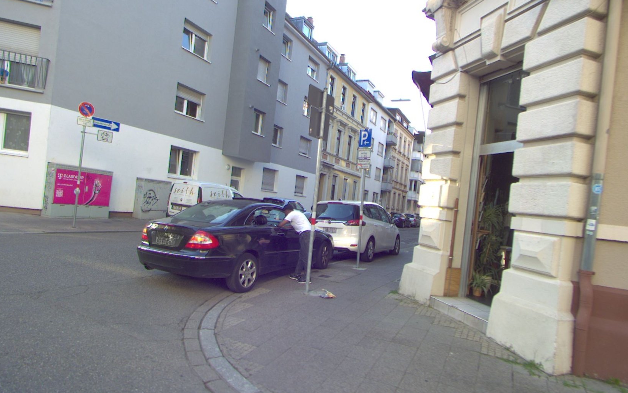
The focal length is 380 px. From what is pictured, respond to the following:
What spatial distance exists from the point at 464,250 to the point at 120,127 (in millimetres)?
10357

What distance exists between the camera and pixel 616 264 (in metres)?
3.89

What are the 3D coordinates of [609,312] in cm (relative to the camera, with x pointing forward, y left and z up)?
(380, -293, -111)

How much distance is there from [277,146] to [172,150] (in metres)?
8.55

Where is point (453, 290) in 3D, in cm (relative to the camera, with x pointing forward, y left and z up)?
(575, -212, -138)

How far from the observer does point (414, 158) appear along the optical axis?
56.2m

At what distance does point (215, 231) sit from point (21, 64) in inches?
417

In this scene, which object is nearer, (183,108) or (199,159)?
(199,159)

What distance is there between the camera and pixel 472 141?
578 cm

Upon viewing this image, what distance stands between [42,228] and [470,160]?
10.7 meters

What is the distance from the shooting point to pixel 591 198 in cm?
398

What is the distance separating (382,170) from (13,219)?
3760 cm

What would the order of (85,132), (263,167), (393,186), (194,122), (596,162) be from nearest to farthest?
(596,162)
(85,132)
(194,122)
(263,167)
(393,186)

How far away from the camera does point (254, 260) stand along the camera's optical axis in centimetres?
613

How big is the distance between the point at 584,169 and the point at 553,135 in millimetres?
478

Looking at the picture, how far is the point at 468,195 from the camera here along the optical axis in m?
5.81

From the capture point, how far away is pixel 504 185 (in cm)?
938

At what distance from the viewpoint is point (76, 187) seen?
410 inches

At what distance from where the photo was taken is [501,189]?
30.9 feet

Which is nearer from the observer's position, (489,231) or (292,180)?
(489,231)

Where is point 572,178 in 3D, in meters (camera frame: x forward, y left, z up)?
(4.01, -2.68, 0.18)

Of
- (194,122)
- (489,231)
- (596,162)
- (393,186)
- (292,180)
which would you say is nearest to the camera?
(596,162)

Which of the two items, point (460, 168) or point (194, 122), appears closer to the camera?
point (460, 168)
